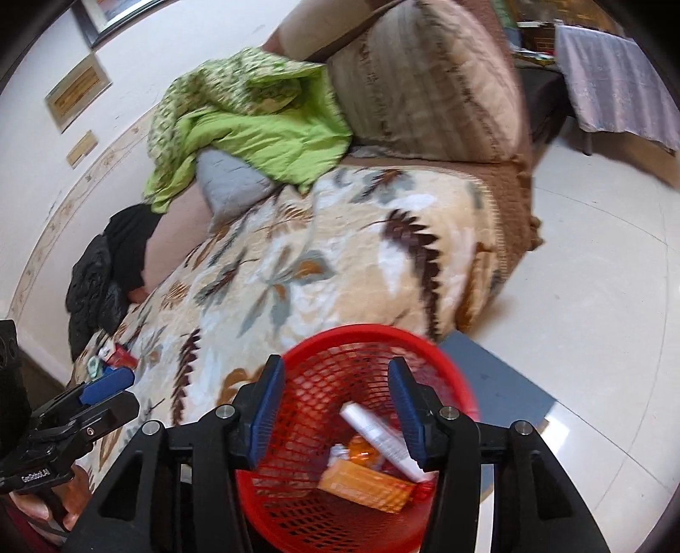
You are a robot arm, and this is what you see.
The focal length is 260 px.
(1) Need depth of the orange packet at pixel <366, 485> from the camera.
Solution: 9.0 inches.
(2) Is the spot at pixel <199, 446> nearer to the point the photo was taken from than the spot at pixel <128, 373>?
Solution: Yes.
(3) Does the basket at pixel <374, 340> lie farther from the camera than the spot at pixel <446, 118>?
Solution: No.
(4) Camera distance of the blurred white tube at pixel <383, 443>?
Solution: 9.0 inches.
(5) Check whether the distance from the camera to the spot at pixel <214, 370> exceeds 8.4 inches.
Solution: Yes.
